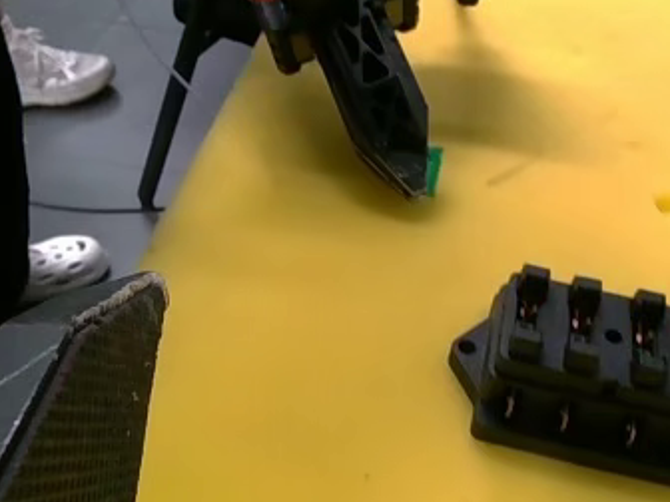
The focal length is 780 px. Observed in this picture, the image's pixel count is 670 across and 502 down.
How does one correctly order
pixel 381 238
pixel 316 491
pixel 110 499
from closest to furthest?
pixel 110 499 → pixel 316 491 → pixel 381 238

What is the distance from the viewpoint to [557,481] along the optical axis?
0.211 metres

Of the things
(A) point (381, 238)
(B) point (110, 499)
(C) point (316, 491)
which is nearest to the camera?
(B) point (110, 499)

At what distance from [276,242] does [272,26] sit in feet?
0.282

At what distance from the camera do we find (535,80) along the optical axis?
0.354 metres

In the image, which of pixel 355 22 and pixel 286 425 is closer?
pixel 286 425

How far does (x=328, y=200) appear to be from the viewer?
0.957 feet

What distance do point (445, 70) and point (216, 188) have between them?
0.128 metres

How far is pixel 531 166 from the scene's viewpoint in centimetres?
30.7

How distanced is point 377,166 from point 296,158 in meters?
0.038

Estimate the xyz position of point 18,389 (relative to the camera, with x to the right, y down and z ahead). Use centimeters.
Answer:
(-2.7, 1.2, 6.8)

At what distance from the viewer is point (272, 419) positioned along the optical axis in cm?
22.4

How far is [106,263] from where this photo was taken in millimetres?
1280

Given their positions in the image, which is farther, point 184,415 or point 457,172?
point 457,172

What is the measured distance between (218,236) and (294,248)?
1.08 inches

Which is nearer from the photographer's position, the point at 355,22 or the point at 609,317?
the point at 609,317

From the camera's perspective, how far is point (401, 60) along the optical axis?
286 millimetres

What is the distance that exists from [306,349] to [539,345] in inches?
2.87

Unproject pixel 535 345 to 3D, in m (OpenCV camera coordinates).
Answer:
(0.053, 0.025, 0.205)

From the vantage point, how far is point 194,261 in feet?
0.881

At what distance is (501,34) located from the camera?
381 millimetres

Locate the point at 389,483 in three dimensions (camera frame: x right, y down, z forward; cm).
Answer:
(1.5, 6.2, 21.0)
